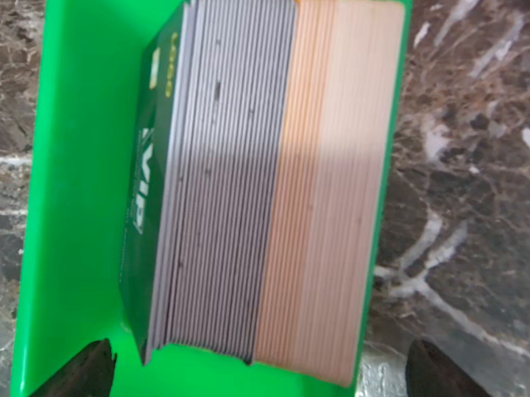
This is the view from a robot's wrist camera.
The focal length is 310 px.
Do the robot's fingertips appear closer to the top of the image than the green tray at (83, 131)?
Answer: No.
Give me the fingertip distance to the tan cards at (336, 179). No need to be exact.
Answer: About 6 centimetres from the tan cards at (336, 179).
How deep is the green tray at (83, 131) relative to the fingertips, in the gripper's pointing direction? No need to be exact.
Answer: That'd be 3 centimetres.
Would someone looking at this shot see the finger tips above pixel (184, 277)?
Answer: No.
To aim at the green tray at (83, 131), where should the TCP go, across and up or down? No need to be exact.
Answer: 5 centimetres to the left and 6 centimetres up to line up with the green tray at (83, 131).
